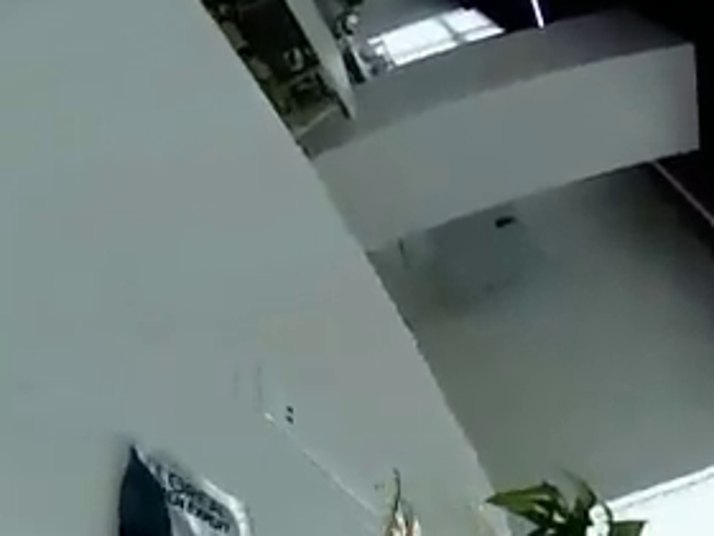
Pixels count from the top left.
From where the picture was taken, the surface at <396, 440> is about 0.74m away.
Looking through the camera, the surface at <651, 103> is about 2.46m away.
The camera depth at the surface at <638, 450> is 2.31m.
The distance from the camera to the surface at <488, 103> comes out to 2.50m.
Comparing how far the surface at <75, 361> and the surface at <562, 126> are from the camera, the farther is the surface at <562, 126>.
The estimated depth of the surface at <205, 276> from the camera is 0.40m.
